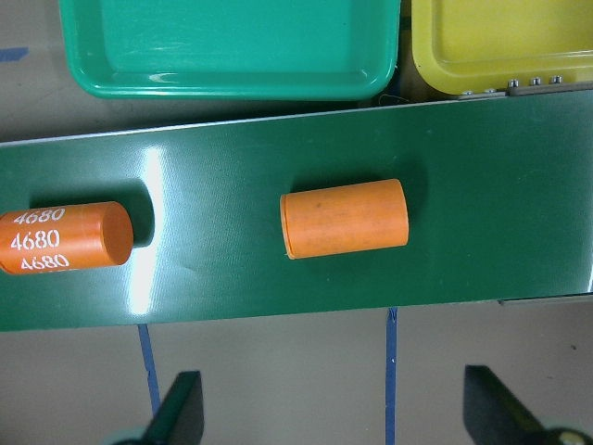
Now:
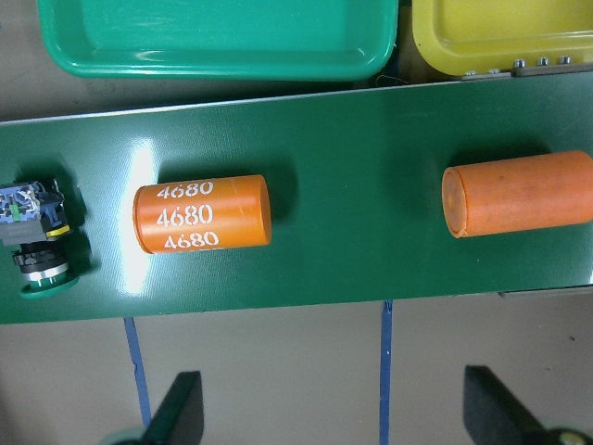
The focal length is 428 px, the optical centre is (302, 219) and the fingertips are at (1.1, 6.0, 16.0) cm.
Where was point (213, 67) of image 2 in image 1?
[224, 88]
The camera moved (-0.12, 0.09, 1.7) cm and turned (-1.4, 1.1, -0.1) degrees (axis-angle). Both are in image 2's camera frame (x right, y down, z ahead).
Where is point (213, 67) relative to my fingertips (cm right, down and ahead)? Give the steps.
In image 1: (224, 88)
Lens distortion: small
Corrected for the turn = (224, 88) rotated by (1.4, -1.1, 0.1) degrees = (215, 76)
Parallax in y = 76 - 67 = 9 px, too small to triangulate
Estimated depth: about 31.0 cm
Right of the camera = (x - centre x) * depth / focal length = (213 - 302) * 31.0 / 428 = -6.4 cm
Down from the camera = (y - centre y) * depth / focal length = (67 - 219) * 31.0 / 428 = -11.0 cm
From the fingertips = (right, down, depth) - fingertips = (-6.4, -11.0, 31.0) - (1.1, 6.0, 16.0) = (-7.5, -17.0, 15.0) cm
Is that point where the fingertips would close? no
